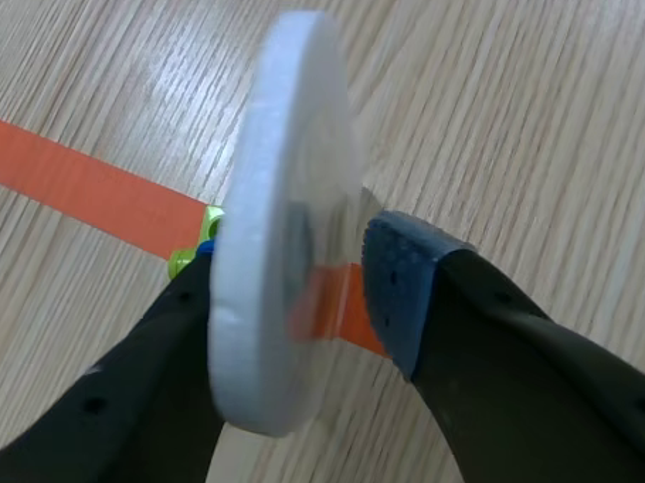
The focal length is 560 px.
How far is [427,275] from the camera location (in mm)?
113

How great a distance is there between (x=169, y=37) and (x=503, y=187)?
120 mm

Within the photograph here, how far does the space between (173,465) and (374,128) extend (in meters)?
0.111

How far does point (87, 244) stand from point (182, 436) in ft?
0.327

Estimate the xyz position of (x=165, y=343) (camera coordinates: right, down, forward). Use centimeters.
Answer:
(-2.6, 1.7, 9.0)

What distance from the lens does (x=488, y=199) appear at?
156 millimetres

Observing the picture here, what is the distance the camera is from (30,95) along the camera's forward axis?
189 mm

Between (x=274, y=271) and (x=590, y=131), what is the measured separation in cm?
11.3

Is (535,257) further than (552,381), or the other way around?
(535,257)

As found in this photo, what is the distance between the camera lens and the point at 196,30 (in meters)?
0.184

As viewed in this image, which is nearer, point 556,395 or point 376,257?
point 556,395

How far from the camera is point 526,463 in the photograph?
0.090m

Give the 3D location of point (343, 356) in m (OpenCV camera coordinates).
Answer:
(0.006, 0.031, 0.153)

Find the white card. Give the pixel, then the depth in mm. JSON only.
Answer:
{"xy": [288, 191], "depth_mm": 85}

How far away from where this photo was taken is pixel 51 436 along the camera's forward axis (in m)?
0.070

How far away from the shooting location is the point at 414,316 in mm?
122

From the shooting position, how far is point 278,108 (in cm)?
8.3

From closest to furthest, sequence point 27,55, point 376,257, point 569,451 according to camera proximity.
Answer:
point 569,451, point 376,257, point 27,55
